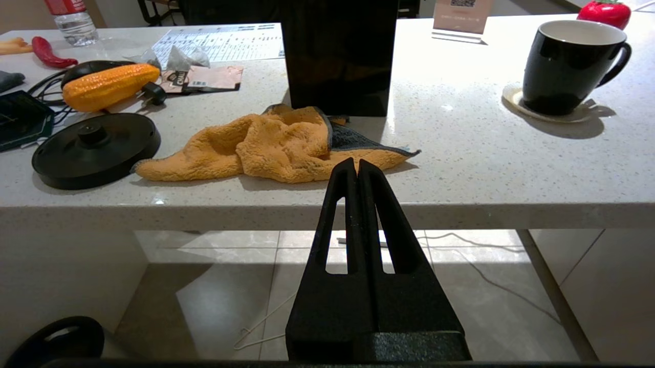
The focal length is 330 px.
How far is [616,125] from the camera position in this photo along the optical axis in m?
0.414

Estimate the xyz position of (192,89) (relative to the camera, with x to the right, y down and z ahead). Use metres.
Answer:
(-0.205, -0.149, 0.495)

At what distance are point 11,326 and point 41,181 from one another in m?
0.649

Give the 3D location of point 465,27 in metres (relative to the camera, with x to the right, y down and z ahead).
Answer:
(0.268, -0.318, 0.652)

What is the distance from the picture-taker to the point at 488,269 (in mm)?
1237

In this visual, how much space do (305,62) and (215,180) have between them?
0.594ft

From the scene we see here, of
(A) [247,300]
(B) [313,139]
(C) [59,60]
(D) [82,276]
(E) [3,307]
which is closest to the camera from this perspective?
(B) [313,139]

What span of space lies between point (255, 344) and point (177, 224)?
93.9 cm

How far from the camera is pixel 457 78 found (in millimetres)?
524

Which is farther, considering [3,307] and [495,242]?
[495,242]

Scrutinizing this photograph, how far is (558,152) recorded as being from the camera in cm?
38.1

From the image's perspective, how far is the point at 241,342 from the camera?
1117 millimetres

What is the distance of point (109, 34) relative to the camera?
74.6 cm

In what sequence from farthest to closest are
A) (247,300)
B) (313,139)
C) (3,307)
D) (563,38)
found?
(247,300)
(3,307)
(563,38)
(313,139)

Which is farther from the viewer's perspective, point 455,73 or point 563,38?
point 455,73

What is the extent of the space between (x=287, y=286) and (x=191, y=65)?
893 millimetres

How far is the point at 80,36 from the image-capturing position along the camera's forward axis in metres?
0.698

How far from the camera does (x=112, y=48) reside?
2.272 ft

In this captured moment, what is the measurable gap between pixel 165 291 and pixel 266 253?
15.98 inches

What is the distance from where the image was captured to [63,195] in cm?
31.8

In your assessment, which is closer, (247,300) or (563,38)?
(563,38)

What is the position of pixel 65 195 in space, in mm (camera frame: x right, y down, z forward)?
(-255, 7, 318)

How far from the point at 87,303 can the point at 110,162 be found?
3.048 ft
